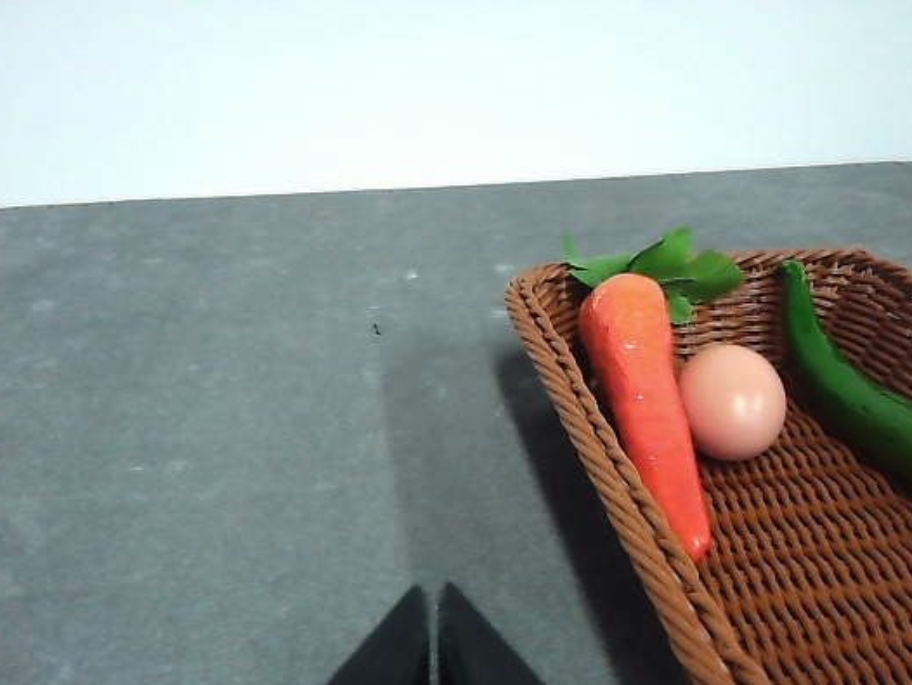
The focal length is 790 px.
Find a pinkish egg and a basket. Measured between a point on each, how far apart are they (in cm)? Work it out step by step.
Pinkish egg: pixel (732, 401), depth ≈ 31.7 cm
Basket: pixel (803, 590), depth ≈ 27.5 cm
Offset in the image plane ≈ 6.7 cm
Depth offset = 31.7 - 27.5 = 4.2 cm
Distance = √(offset in the image plane² + depth offset²) = √(6.7² + 4.2²) = 7.9 cm
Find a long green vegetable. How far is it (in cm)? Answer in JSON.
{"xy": [881, 417], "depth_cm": 32.1}
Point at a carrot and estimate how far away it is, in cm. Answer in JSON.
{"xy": [647, 391], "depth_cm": 31.8}
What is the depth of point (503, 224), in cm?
63.6
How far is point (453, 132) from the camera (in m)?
0.692
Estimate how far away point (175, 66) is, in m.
0.639
